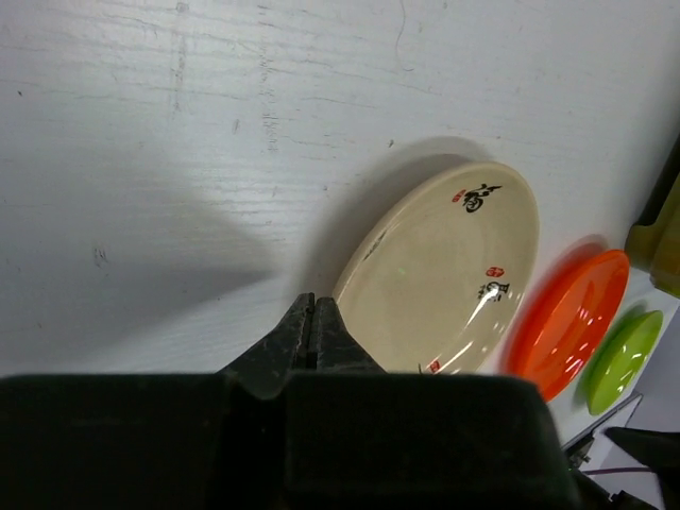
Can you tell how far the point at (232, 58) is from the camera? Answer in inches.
~4.7 in
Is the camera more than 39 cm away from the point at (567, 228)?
No
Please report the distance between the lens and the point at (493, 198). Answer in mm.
~206 mm
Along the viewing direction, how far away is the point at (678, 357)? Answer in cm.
~69.0 cm
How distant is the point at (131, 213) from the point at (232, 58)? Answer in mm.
~54 mm
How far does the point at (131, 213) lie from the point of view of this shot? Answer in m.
~0.122 m
